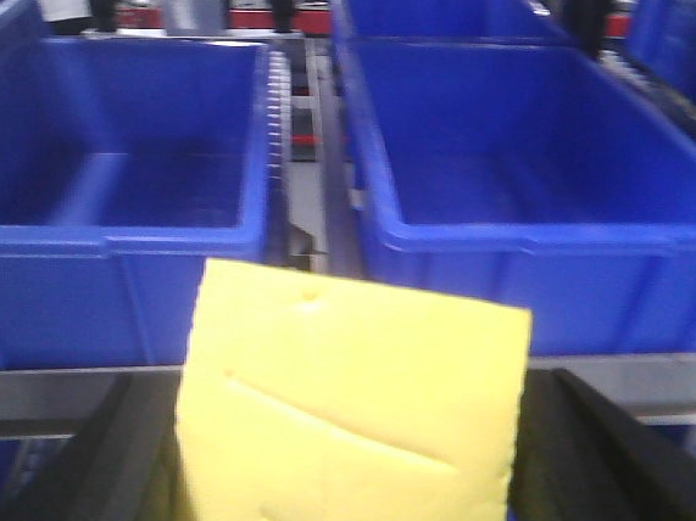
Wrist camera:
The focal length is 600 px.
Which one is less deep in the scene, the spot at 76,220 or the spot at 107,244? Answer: spot at 107,244
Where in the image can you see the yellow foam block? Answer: 350,414
